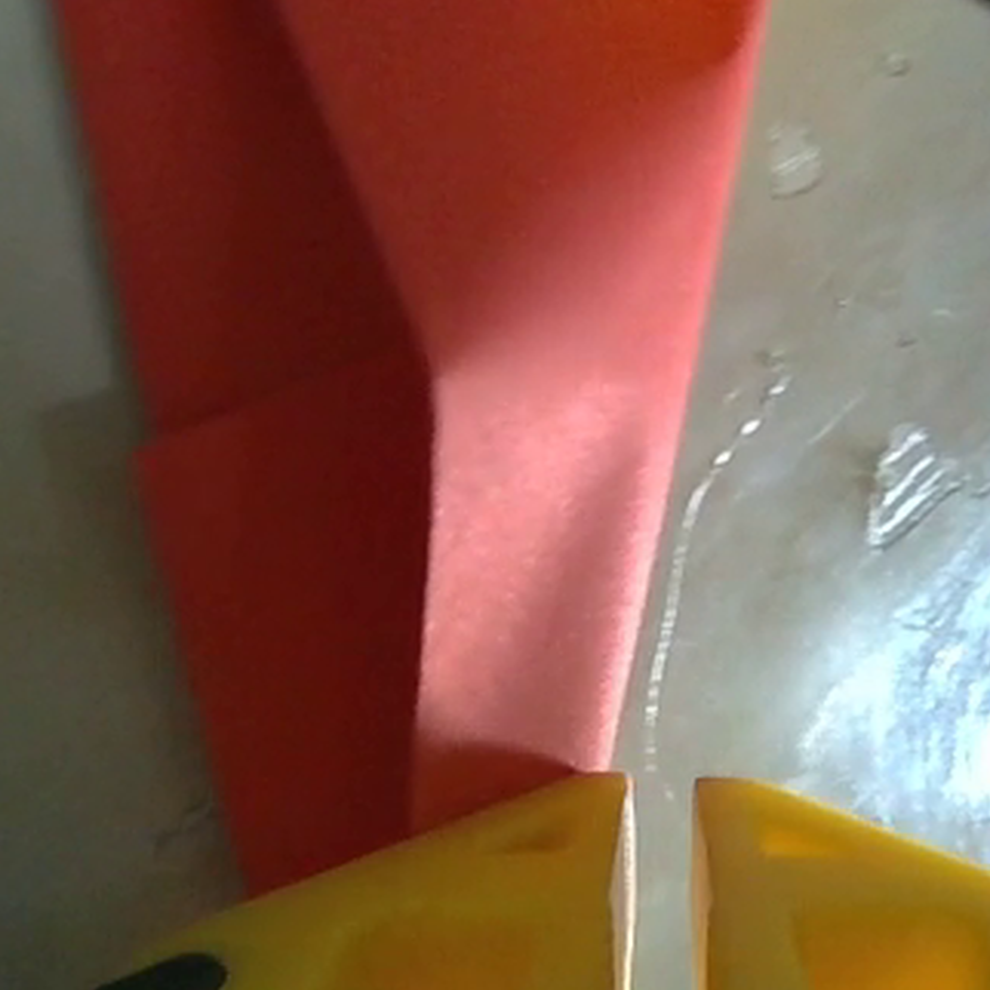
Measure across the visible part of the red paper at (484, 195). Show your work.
True size ≈ 4.2 cm
Edge pixels: (110, 270), (738, 146)
Apparent size = √((738 - 110)² + (270 - 146)²) = 640 px
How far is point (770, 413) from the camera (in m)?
0.114
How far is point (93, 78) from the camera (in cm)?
6.4
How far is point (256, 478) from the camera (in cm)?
7.1
